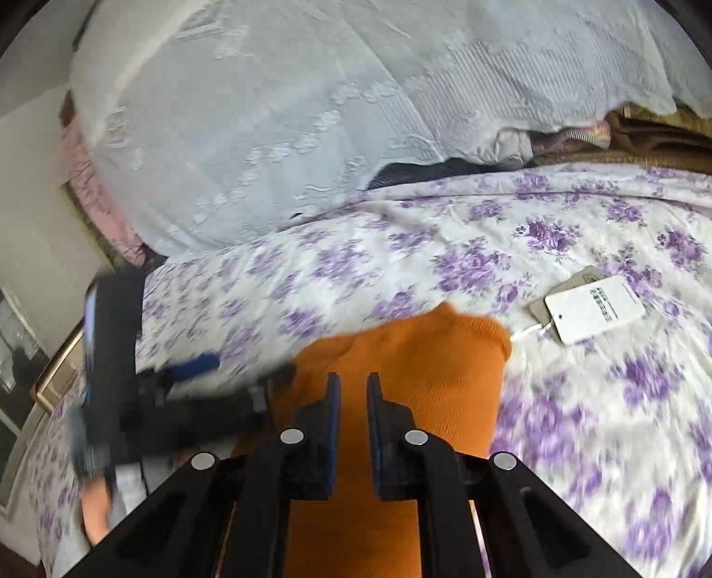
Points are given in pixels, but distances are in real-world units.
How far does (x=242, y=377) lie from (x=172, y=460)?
0.17 meters

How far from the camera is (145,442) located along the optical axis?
9.4cm

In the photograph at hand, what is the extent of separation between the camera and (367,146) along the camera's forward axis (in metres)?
0.48

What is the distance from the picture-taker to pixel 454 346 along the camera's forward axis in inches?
6.20

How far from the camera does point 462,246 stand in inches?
11.18

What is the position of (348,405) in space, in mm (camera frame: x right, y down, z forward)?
(-4, 60, 141)

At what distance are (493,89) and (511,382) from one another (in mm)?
413

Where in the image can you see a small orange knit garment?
(398, 359)

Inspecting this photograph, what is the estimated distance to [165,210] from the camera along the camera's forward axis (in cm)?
70.2

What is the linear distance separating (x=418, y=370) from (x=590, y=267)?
0.641 feet

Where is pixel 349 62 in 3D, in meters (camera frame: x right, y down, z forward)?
(-0.009, -0.386, 0.377)

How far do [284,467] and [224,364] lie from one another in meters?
0.27

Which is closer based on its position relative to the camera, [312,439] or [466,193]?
[312,439]

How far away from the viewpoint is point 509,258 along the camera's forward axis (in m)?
0.24

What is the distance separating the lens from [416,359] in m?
0.16

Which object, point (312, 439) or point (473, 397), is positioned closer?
point (312, 439)

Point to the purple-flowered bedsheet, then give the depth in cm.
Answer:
(585, 411), 12.4 cm

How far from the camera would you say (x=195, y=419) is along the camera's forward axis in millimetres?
115

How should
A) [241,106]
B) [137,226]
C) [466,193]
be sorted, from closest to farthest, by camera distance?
[466,193]
[241,106]
[137,226]
